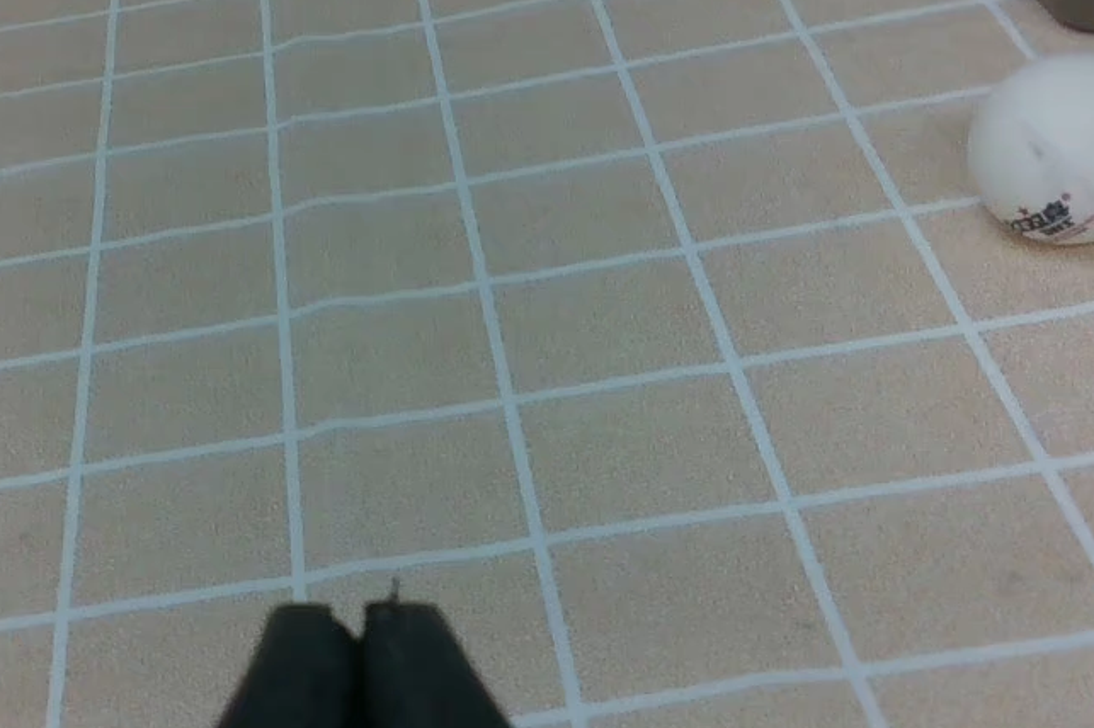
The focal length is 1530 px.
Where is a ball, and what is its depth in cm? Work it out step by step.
Pixel: (1071, 133)
Edge pixels: (1071, 55), (1071, 244)
Span in pixels = 244 - 55 = 189 px
Actual span ~ 3.9 cm
Depth = focal length * actual span / span in pixels = 1530 * 3.9 / 189 = 31.6 cm
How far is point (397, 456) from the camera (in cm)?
32.1
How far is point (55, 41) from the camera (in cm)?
47.4
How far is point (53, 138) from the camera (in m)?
0.43
